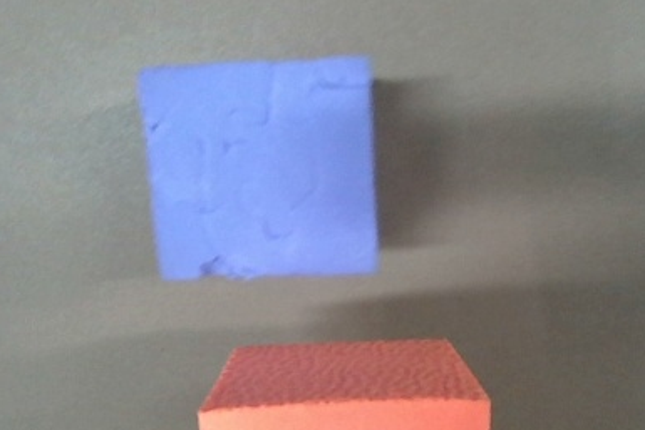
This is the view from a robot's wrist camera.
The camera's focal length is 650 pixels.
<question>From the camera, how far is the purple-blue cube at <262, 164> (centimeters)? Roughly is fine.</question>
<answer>approx. 18 cm</answer>
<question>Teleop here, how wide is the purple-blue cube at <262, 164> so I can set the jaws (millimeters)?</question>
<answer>approx. 61 mm</answer>
